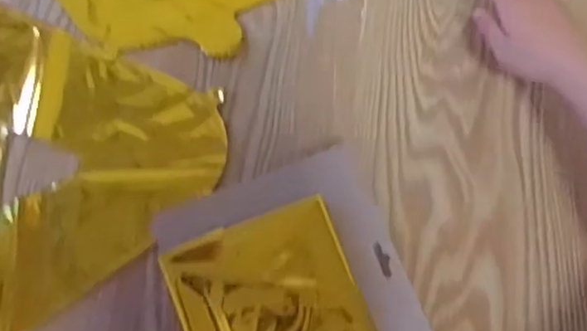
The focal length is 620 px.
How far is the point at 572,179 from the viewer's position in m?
0.530

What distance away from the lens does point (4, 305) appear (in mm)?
531

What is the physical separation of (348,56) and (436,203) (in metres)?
0.161

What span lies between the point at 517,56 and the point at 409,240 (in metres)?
0.177

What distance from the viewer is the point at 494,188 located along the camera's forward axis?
533mm

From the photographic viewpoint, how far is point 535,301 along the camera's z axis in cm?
50.4

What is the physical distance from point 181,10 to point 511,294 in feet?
1.316

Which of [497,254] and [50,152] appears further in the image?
[50,152]

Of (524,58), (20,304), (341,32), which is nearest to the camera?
(524,58)

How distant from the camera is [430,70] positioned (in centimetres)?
57.4

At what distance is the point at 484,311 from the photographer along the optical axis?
19.82 inches

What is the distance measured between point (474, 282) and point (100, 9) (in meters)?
0.435

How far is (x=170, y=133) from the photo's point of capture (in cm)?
57.3

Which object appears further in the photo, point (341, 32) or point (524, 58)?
point (341, 32)

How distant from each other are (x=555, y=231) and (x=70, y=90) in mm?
448

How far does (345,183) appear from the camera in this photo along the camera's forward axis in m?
0.520

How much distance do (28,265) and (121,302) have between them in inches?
3.28

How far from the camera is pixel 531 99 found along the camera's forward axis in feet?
1.829

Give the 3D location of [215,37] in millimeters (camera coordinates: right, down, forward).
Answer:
(-73, -124, 598)

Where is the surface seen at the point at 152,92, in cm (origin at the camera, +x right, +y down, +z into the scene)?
(-12.7, -6.9, 57.8)

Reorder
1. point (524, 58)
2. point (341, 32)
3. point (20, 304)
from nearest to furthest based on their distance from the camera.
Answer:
point (524, 58), point (20, 304), point (341, 32)

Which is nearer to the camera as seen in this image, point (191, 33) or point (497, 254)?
point (497, 254)

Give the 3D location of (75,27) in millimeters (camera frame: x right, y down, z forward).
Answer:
(-211, -137, 619)
